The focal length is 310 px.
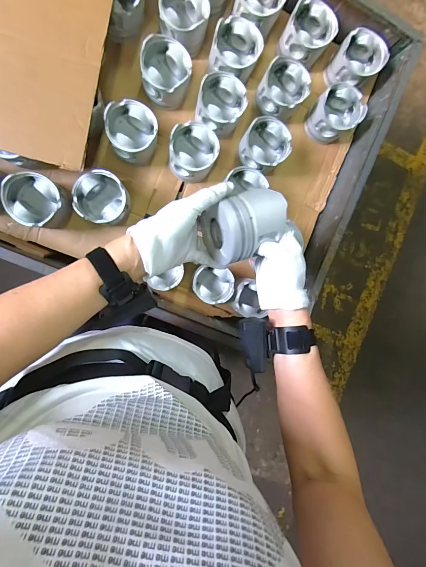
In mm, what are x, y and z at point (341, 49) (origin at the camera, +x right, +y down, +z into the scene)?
(257, -467, 616)

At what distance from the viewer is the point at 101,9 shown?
0.502 m

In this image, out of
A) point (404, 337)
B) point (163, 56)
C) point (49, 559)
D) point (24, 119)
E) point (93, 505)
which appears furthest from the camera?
point (404, 337)

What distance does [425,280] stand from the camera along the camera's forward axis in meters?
1.441

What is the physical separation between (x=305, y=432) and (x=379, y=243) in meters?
1.224

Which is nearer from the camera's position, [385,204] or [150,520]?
[150,520]

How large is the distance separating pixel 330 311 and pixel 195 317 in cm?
87.1

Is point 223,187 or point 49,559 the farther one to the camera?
point 223,187

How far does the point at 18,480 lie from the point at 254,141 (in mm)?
647

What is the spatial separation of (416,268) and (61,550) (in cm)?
167.7

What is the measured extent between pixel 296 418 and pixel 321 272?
1.096 feet

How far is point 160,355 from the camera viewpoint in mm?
377

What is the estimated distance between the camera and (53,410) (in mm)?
285

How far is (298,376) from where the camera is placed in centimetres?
38.6

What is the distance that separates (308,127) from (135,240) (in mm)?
527

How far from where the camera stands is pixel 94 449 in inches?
7.74

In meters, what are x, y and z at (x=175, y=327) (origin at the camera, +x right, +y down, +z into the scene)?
(-0.072, 0.084, 0.595)

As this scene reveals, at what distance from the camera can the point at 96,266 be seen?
0.333m

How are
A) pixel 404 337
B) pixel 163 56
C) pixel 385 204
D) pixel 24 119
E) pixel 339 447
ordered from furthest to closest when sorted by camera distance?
pixel 404 337 → pixel 385 204 → pixel 163 56 → pixel 24 119 → pixel 339 447

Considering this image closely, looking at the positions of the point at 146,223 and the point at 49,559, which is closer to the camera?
the point at 49,559

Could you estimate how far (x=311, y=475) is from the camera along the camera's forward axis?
0.355 metres

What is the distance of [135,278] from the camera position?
36.2 centimetres

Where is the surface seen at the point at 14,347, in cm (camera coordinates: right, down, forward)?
(-18.5, 5.9, 28.7)
